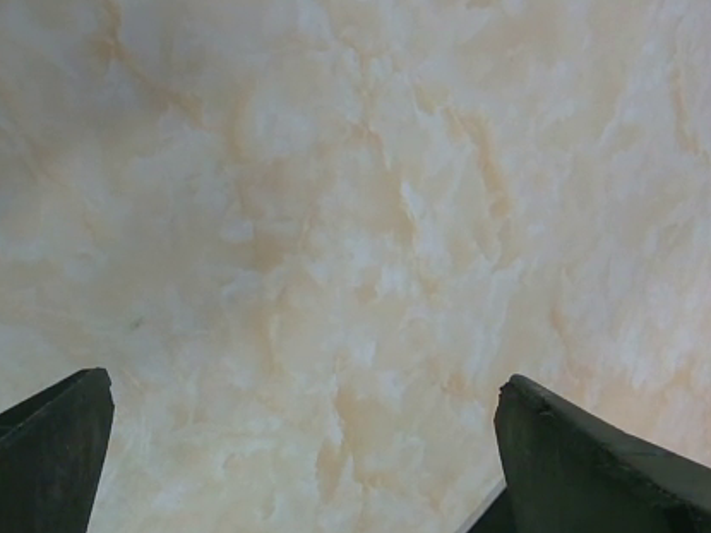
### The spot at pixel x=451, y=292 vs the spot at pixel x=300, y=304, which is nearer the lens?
The spot at pixel x=300, y=304.

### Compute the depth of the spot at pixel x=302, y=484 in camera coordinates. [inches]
10.3 in.

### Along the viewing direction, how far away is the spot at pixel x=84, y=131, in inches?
7.3 in.

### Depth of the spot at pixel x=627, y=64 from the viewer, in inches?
13.3 in.

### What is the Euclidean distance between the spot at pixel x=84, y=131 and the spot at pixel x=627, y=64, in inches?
10.3 in.

